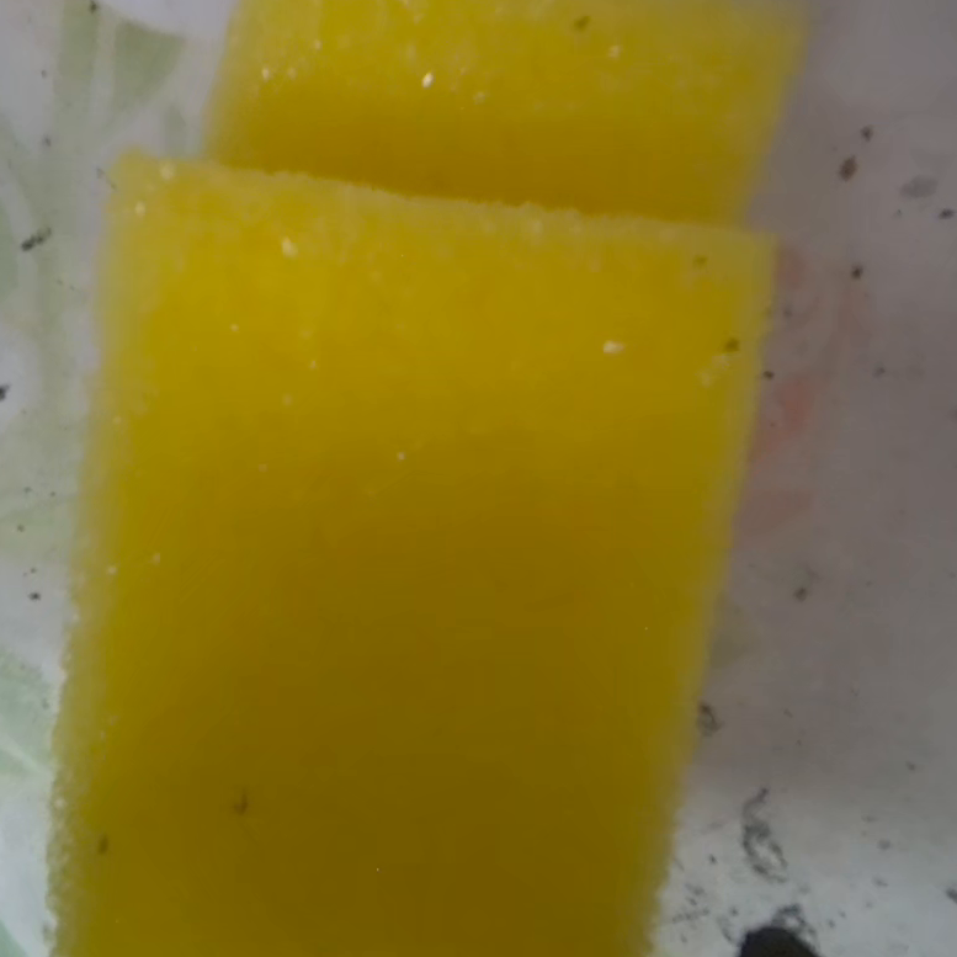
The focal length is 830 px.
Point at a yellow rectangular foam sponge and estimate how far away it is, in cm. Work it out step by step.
Position in the image: (421, 405)
Edges: (69, 667), (690, 742)
Size in the image = √((690 − 69)² + (742 − 667)²) = 626 px
Real size ≈ 6.8 cm
Distance from the camera = focal length × real size ÷ size in the image = 830 × 6.8 ÷ 626 = 9.0 cm
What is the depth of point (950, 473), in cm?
12.4
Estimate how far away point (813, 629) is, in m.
0.129
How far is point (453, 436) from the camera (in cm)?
8.5
